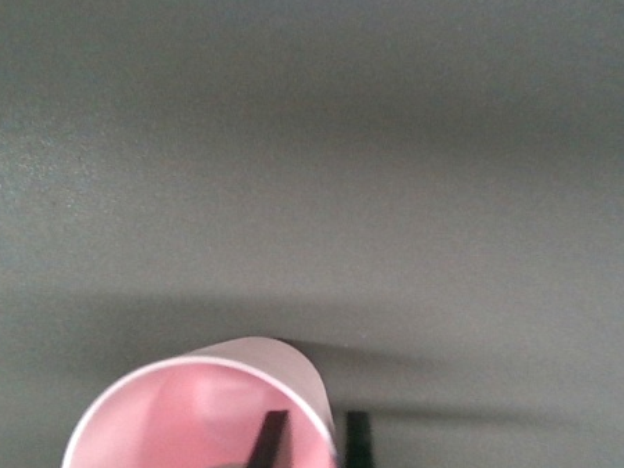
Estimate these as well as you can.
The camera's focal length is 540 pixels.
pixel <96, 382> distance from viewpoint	22.7 centimeters
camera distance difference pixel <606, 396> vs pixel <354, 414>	5.9 centimeters
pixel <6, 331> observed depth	23.0 centimeters
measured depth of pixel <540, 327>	21.5 centimeters
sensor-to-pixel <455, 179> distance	21.9 centimeters
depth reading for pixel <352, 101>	22.3 centimeters
